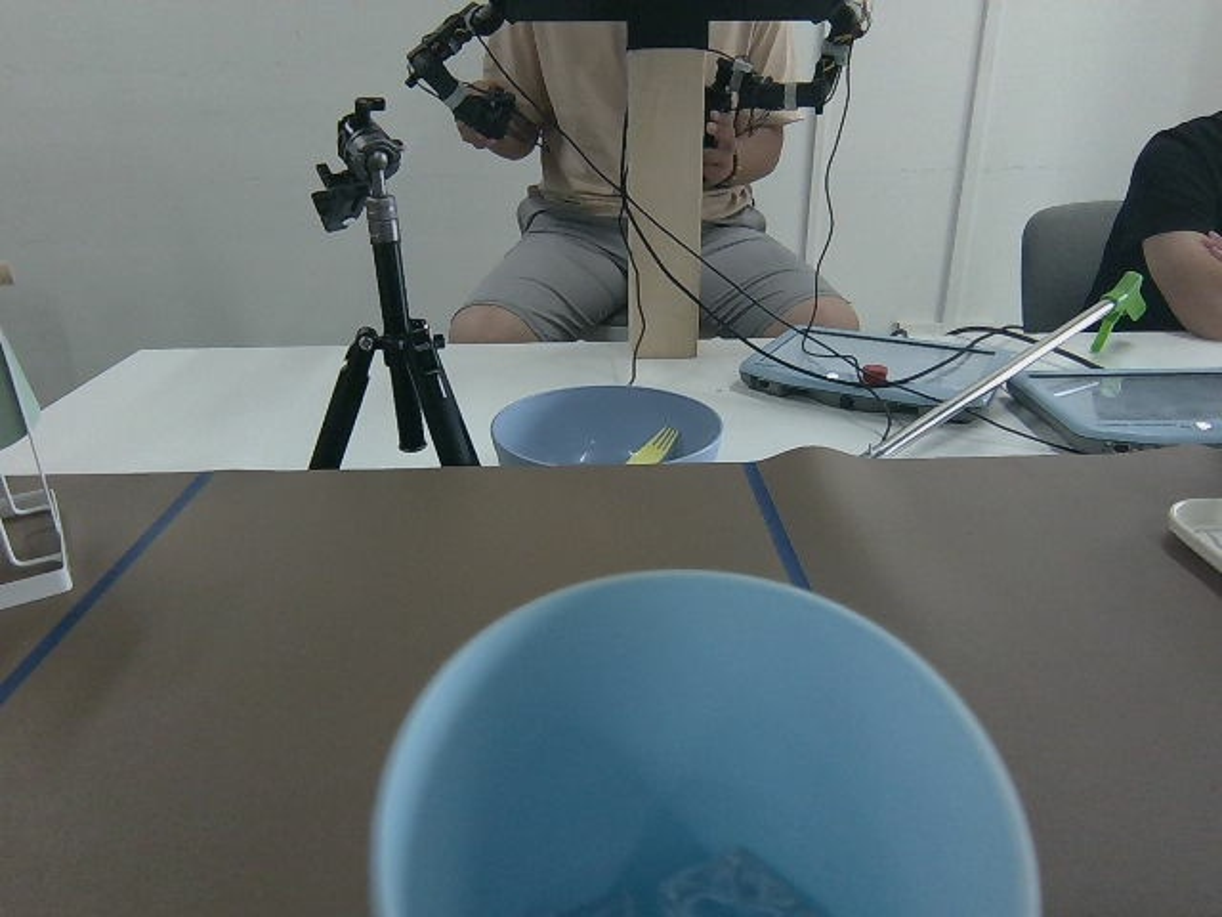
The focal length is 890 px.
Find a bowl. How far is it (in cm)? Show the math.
Position in the image: (587, 425)
Endpoints: (491, 426), (720, 426)
Size in the image = 720 - 491 = 229 px
Actual size ≈ 19.6 cm
Distance from the camera = focal length × actual size / size in the image = 890 × 19.6 / 229 = 76.2 cm
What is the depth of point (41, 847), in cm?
33.8
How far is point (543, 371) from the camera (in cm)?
118.9
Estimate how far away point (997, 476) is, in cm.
63.3
